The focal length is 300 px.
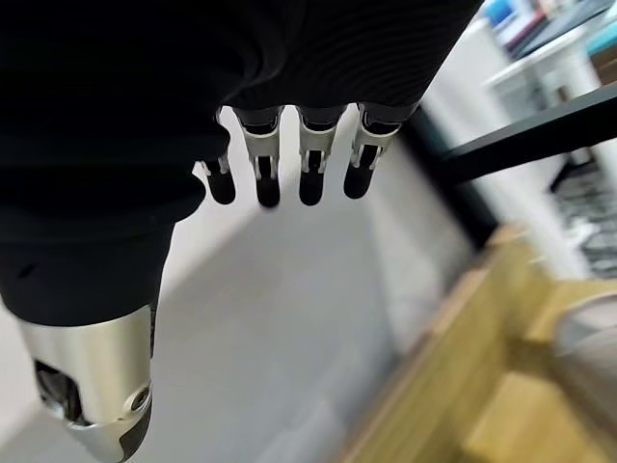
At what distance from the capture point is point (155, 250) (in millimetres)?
63

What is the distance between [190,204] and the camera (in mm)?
62

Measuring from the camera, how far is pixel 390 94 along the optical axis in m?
0.083

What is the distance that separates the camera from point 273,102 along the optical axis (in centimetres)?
8.4

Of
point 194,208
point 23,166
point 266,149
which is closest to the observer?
point 23,166

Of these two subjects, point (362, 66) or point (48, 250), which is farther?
point (362, 66)

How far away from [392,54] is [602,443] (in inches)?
12.59

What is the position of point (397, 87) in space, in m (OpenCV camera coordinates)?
(0.028, -0.042, 0.081)

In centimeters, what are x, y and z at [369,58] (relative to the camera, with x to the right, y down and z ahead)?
(1.7, -4.3, 6.9)

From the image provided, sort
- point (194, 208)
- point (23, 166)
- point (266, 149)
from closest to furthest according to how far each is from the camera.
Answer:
point (23, 166) → point (194, 208) → point (266, 149)

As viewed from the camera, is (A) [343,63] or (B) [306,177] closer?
(A) [343,63]

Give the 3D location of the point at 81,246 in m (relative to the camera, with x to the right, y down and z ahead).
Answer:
(-0.036, 0.000, 0.053)

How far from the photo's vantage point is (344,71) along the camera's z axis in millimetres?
73

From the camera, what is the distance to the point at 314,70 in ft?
0.237

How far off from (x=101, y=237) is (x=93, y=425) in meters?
0.051

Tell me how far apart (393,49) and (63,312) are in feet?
0.285

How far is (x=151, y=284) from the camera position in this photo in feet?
0.219

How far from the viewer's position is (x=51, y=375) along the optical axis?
0.065 meters

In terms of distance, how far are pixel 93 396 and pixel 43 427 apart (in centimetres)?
19.1

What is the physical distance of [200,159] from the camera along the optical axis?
0.060 metres

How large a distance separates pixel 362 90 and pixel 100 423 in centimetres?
10.6

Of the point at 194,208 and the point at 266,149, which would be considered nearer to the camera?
the point at 194,208

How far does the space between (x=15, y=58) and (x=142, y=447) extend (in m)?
0.265
